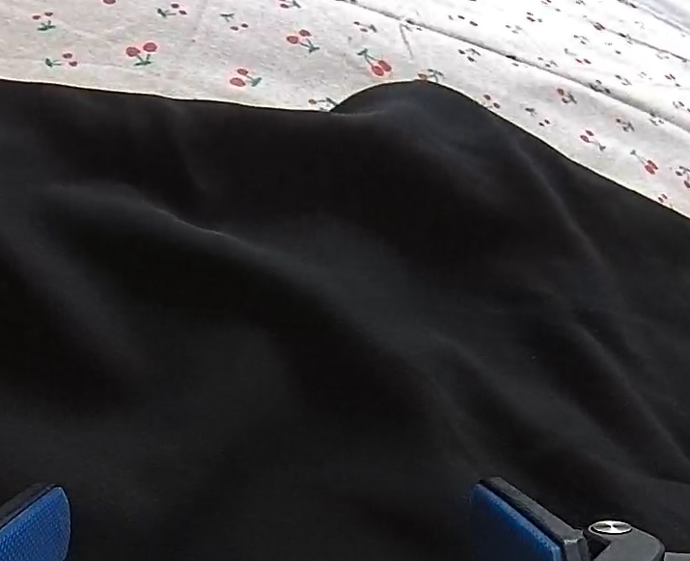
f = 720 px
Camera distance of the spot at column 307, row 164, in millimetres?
Approximately 246 mm.
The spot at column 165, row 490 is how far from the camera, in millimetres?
The spot at column 165, row 490 sits about 173 mm away.
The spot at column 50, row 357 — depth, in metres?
Depth: 0.180 m.
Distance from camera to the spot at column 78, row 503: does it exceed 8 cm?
Yes
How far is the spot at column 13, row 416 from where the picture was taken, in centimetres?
Roughly 16.8 cm from the viewpoint.
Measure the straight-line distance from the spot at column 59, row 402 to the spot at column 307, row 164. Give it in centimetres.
I'd say 11.8 cm.
